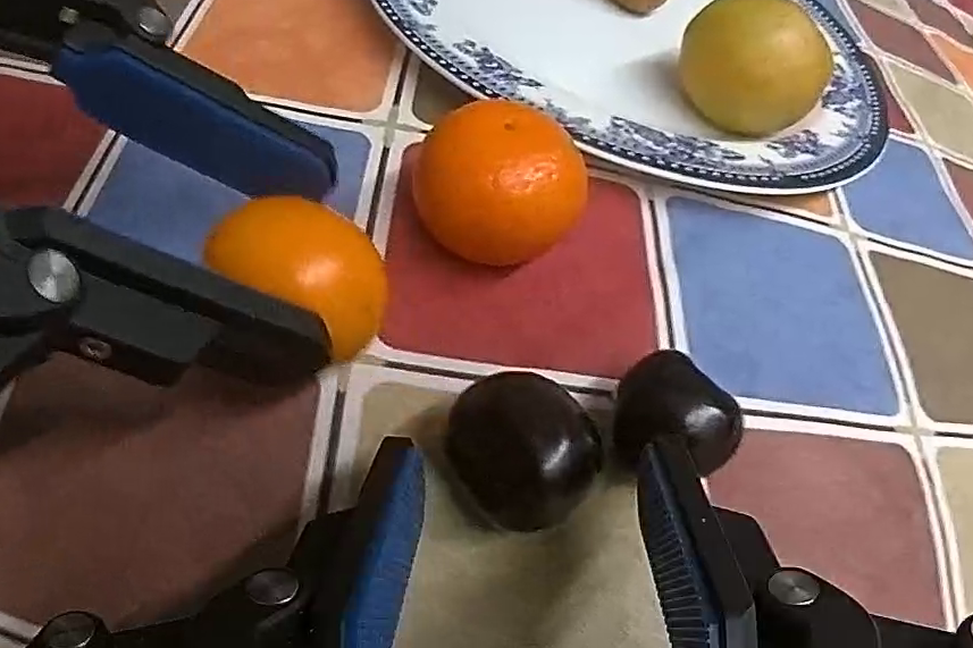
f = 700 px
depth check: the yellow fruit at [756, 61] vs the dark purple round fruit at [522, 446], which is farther The yellow fruit
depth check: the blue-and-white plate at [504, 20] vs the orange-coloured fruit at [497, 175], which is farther The blue-and-white plate
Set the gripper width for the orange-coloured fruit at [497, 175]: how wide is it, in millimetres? 38 mm
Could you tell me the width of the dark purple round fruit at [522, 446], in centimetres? 2.6 cm
